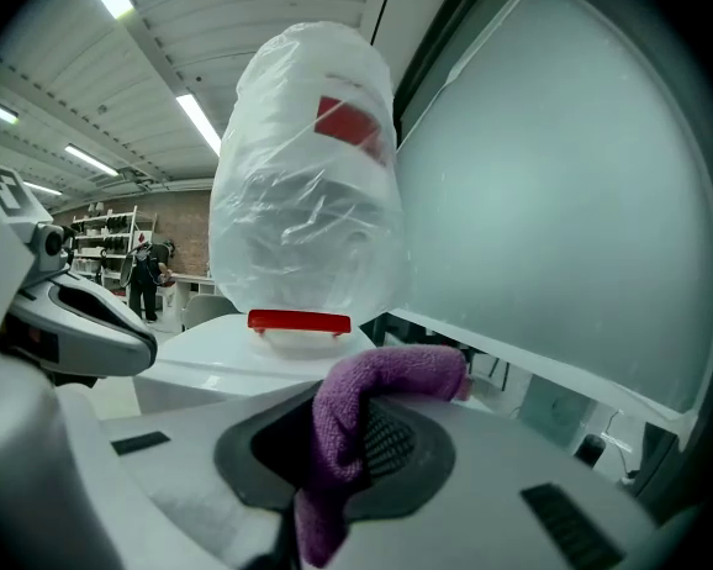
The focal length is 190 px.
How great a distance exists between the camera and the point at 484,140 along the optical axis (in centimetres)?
49.9

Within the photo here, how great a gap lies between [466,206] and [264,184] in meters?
0.717

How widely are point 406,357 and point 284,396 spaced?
6.4 cm

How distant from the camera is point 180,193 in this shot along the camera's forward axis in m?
2.580

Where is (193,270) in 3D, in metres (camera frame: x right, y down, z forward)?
(-3.039, -0.276, 2.771)

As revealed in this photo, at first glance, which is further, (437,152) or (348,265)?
(437,152)

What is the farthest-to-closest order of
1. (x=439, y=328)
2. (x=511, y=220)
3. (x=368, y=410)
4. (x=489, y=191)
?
(x=439, y=328), (x=489, y=191), (x=511, y=220), (x=368, y=410)

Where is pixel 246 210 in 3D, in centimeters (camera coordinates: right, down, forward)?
(-9.6, -6.6, 14.2)

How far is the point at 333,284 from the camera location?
0.165 meters

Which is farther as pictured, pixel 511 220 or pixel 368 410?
pixel 511 220

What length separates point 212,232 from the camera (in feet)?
0.502

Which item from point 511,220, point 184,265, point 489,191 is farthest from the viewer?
point 184,265

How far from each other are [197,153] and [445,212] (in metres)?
3.586

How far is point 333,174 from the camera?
0.148 m

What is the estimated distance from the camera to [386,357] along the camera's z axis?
8.9cm

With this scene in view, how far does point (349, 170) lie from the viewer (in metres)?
0.153

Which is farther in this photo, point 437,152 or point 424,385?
point 437,152

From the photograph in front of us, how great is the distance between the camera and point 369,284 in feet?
0.570

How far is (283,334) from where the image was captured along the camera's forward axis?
0.607ft

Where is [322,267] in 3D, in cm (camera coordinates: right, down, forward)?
(-2.9, -1.5, 15.7)

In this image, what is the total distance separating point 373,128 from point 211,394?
0.294 meters

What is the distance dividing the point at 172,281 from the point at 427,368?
3.854 m

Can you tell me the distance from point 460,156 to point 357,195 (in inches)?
30.90
